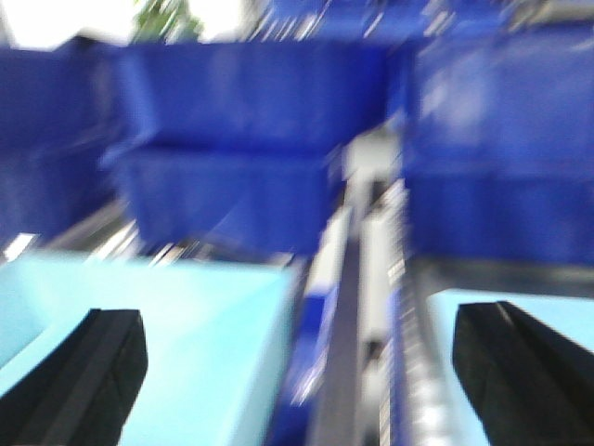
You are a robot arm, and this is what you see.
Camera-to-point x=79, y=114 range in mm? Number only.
876
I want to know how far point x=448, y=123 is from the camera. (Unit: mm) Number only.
642
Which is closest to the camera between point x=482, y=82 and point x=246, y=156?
point x=482, y=82
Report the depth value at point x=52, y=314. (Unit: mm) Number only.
519
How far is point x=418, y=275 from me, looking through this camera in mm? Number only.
668
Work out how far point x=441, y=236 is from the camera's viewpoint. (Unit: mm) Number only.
683
